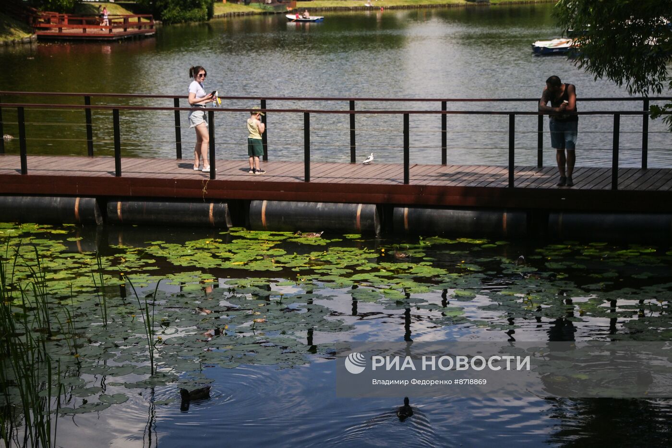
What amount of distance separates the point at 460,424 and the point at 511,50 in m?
52.7

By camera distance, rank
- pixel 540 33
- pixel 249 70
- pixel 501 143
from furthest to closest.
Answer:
pixel 540 33 → pixel 249 70 → pixel 501 143

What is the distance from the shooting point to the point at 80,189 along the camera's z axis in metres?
14.3

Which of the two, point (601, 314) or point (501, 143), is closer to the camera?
point (601, 314)

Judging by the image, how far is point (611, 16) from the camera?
12.8 m

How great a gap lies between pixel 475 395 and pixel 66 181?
8.96 m

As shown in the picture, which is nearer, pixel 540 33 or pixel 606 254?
pixel 606 254

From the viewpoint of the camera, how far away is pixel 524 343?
862 centimetres

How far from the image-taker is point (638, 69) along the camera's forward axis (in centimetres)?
1331

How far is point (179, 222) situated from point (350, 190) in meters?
2.82

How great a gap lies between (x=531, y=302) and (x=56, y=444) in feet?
17.4

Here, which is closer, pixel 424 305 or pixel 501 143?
pixel 424 305

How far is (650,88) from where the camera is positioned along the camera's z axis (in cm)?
3347

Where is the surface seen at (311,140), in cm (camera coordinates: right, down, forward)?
(-70, -235, 2512)

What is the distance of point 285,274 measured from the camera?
1132 cm

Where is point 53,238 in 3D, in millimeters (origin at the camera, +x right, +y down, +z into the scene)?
(-4296, 219, 13484)

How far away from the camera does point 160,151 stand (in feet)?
76.9

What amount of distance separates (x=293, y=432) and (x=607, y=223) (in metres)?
6.96

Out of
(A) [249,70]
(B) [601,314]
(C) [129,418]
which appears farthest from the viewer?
(A) [249,70]

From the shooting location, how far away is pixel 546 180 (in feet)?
44.2

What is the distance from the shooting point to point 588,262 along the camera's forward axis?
11.5m

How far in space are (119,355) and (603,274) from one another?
5.90 m

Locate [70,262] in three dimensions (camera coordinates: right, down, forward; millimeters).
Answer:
(-3572, 516, 11922)
